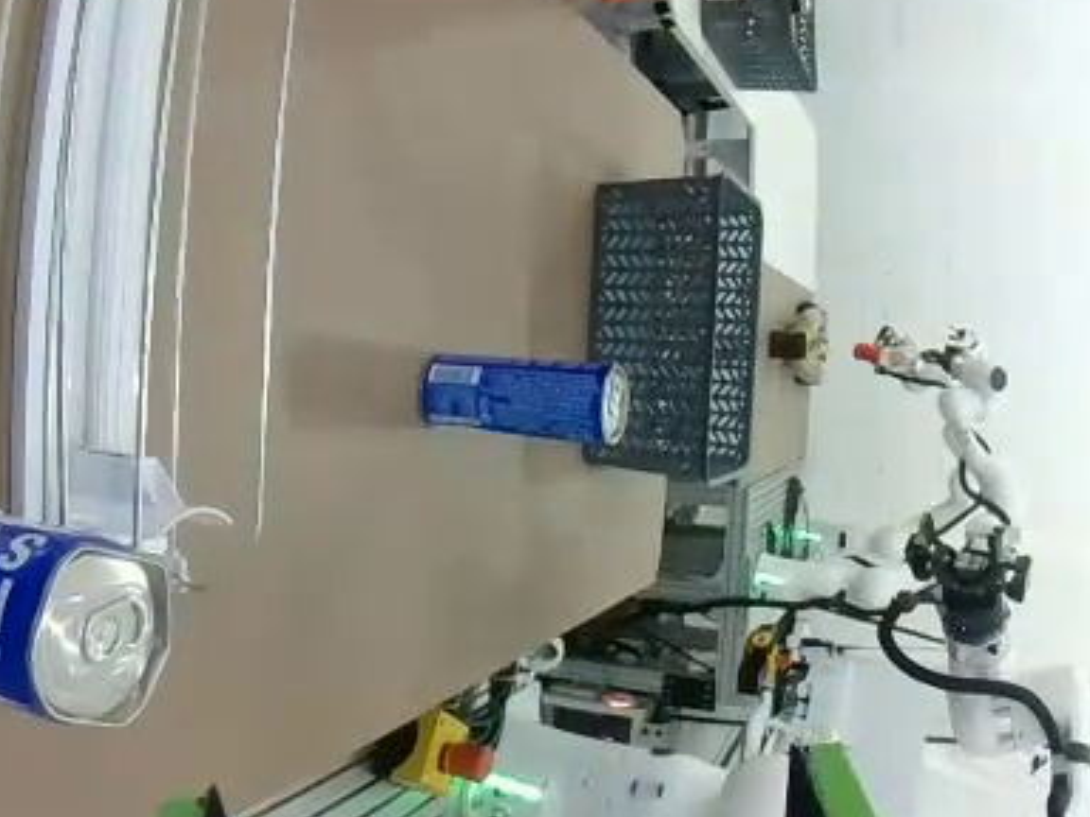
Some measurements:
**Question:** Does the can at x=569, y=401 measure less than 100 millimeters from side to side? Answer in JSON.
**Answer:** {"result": true}

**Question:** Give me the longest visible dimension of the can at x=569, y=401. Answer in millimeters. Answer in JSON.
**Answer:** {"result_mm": 139}

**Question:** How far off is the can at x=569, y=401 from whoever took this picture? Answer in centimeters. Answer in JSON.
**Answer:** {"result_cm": 65.2}

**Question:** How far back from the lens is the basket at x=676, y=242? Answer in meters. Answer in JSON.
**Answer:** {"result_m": 0.905}

